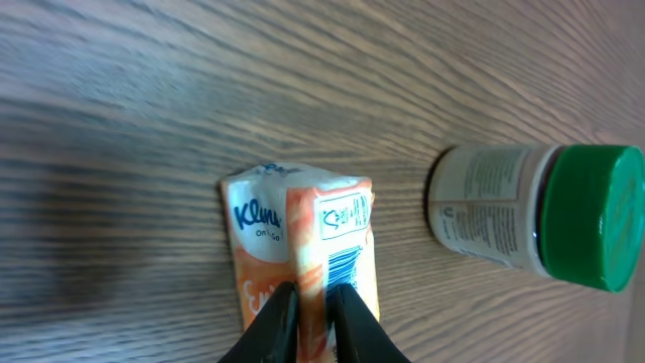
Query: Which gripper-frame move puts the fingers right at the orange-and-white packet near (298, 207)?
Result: Left: 5 mm / up: 29 mm / forward: 3 mm
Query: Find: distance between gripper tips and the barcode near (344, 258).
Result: 15 mm
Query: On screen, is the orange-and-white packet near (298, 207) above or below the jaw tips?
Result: Above
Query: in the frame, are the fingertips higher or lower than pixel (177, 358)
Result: Higher
